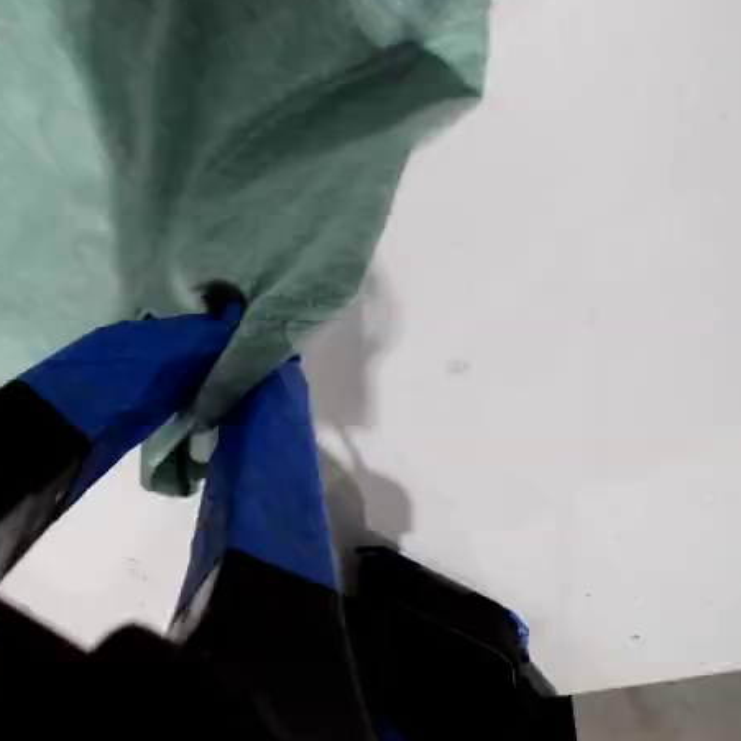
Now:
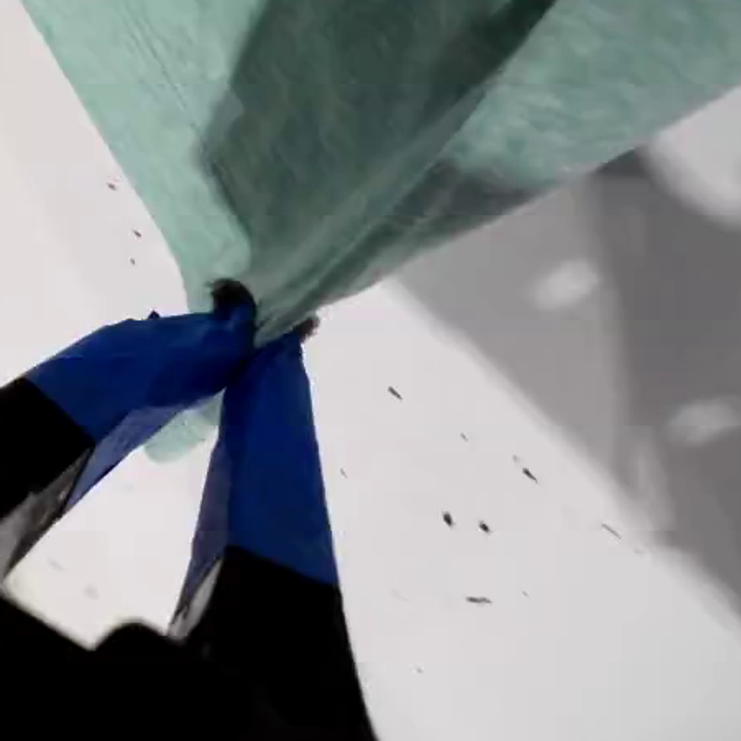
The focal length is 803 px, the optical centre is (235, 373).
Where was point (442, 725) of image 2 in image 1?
[64, 550]
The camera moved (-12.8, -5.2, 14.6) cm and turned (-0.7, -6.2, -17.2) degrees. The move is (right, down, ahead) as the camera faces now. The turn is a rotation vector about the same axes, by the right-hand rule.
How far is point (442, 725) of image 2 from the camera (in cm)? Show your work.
In image 1: (64, 550)
Lens distortion: small
Without the rotation = (64, 550) rotated by (0.7, 6.2, 17.2) degrees = (110, 492)
Shift in x = 110 - 442 = -332 px
Pixels from centre = 110 - 235 = -125 px
Depth = (focal length * move right - pixels from centre * move ahead) / shift = (803 * (-12.8) - (-125) * 14.6) / (-332) = (-10278.4 - (-1825)) / (-332) = -8453.4 / (-332) = 25.5 cm
